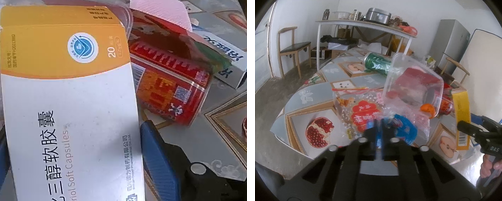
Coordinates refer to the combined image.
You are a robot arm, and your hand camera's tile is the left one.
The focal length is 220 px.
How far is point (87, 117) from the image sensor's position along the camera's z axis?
0.106m

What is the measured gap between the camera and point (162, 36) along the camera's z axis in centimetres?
22.2

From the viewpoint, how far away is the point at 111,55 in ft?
0.375

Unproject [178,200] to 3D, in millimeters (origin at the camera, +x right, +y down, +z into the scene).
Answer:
(21, 36, 73)

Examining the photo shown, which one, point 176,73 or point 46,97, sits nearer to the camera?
point 46,97

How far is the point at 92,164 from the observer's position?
0.350 feet

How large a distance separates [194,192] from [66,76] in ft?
0.252

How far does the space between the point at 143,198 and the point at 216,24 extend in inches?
14.99

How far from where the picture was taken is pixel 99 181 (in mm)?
108

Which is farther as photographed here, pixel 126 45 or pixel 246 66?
pixel 246 66

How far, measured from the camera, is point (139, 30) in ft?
0.716

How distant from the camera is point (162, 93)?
0.649 feet

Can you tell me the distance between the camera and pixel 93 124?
107 millimetres

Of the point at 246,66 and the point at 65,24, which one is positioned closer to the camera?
the point at 65,24

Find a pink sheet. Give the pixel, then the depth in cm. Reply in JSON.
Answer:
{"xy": [157, 8], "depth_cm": 26.5}

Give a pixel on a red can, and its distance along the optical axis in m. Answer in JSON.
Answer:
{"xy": [171, 86], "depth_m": 0.194}

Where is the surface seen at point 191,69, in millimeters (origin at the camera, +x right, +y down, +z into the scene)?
(64, -27, 197)

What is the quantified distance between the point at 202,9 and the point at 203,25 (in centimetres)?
8.5

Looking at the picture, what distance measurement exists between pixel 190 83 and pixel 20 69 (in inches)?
5.74

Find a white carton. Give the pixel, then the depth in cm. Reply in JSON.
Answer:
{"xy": [238, 66], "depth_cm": 25.0}
